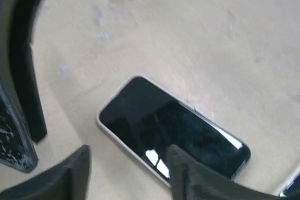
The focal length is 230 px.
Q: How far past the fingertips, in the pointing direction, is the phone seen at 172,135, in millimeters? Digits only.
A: 51
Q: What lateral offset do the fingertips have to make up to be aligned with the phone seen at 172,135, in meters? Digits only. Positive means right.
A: 0.042
